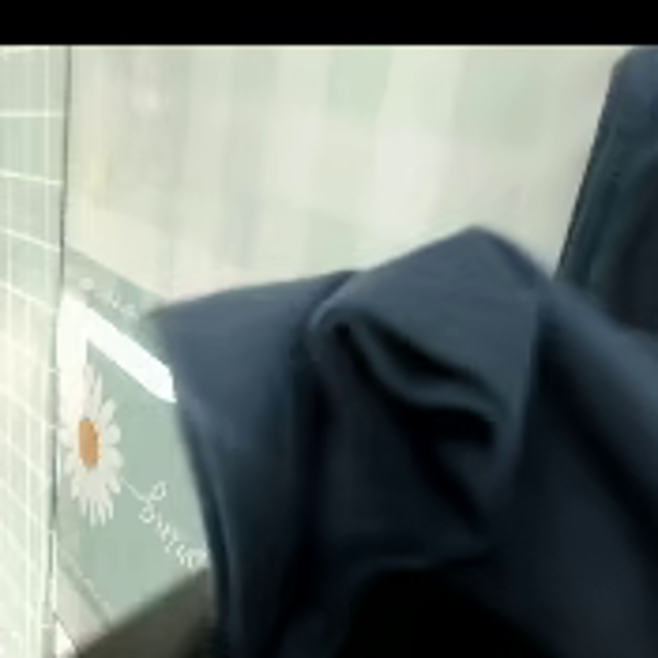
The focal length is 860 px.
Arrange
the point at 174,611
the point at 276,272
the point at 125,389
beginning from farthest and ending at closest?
1. the point at 125,389
2. the point at 276,272
3. the point at 174,611

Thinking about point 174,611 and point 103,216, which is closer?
point 174,611

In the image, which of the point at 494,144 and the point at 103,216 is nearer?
the point at 494,144

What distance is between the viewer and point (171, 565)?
0.543 m

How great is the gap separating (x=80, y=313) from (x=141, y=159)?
16.0 centimetres

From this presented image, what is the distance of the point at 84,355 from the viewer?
2.134 feet

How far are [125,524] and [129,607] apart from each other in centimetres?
6.3

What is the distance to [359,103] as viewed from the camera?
364mm

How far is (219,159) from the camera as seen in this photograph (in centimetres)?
46.2

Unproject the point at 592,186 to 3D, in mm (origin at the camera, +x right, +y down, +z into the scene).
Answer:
(80, -43, 272)

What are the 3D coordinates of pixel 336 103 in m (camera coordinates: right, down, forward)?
(0.003, -0.095, 0.376)

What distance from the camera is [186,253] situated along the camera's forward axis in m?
0.500

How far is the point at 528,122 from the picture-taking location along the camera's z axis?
292mm

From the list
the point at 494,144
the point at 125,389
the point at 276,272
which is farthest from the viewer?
the point at 125,389

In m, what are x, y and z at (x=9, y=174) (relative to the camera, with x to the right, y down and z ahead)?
(-0.285, -0.137, 0.774)

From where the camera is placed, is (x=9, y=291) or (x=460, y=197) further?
(x=9, y=291)

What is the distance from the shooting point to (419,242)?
336mm

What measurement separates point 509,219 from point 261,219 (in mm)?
163

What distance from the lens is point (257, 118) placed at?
1.405ft

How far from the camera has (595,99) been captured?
27.1 cm

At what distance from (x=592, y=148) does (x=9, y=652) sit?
34.35 inches

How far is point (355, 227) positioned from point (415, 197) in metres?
0.039

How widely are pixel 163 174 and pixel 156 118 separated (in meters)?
0.034
